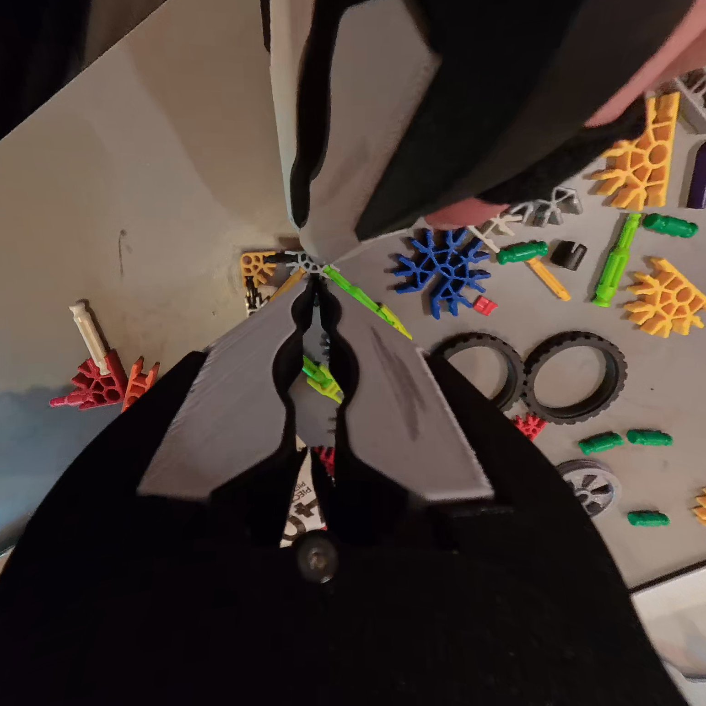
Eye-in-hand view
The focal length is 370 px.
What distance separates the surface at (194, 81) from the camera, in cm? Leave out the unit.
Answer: 11.7
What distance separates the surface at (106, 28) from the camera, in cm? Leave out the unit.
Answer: 18.2
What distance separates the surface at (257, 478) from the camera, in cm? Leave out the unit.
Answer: 6.7
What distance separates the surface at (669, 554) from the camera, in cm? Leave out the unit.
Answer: 23.7
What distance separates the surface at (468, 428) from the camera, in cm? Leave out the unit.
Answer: 8.0
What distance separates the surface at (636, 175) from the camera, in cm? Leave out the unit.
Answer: 14.2
